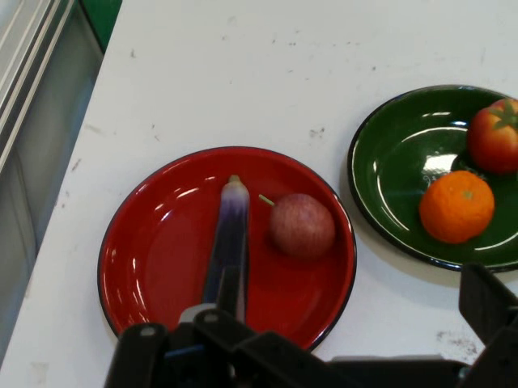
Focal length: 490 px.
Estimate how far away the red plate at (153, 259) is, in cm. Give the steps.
Actual span ~ 24.1 cm
Edge pixels: (105, 235), (355, 253)
Apparent span = sqrt((355 - 105)**2 + (253 - 235)**2) = 251 px
Depth = focal length * actual span / apparent span = 490 * 24.1 / 251 = 47.0 cm
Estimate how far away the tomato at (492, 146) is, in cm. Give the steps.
Actual span ~ 6.9 cm
Edge pixels: (492, 103), (492, 172)
Apparent span = 172 - 103 = 69 px
Depth = focal length * actual span / apparent span = 490 * 6.9 / 69 = 49.0 cm
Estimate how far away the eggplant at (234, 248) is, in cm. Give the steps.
Actual span ~ 3.3 cm
Edge pixels: (213, 248), (248, 249)
Apparent span = sqrt((248 - 213)**2 + (249 - 248)**2) = 35 px
Depth = focal length * actual span / apparent span = 490 * 3.3 / 35 = 46.2 cm
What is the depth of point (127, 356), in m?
0.111
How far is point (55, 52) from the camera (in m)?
0.837
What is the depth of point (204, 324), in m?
0.126
